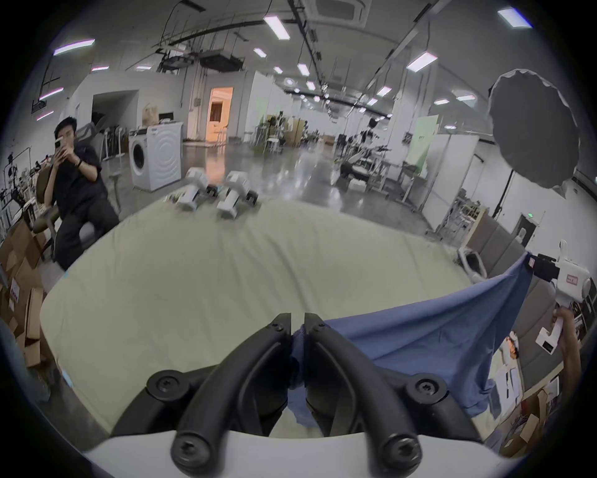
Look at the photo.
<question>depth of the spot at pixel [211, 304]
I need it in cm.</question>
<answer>38.4 centimetres</answer>
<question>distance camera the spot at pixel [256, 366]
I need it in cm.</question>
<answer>6.0 centimetres</answer>
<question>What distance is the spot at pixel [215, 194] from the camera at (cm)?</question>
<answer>85.0 centimetres</answer>
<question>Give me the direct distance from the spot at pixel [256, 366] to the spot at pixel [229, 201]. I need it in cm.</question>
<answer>75.0 centimetres</answer>
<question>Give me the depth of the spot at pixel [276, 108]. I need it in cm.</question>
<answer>572.9 centimetres</answer>
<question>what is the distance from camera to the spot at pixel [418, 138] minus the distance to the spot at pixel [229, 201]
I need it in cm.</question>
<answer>235.7 centimetres</answer>
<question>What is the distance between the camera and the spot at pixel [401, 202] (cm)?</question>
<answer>343.9 centimetres</answer>
